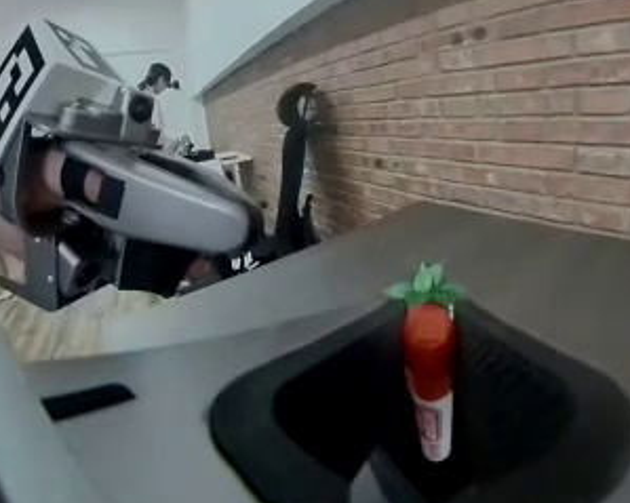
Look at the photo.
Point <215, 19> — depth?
212 cm
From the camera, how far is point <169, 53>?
389 cm
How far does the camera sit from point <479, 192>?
71 cm
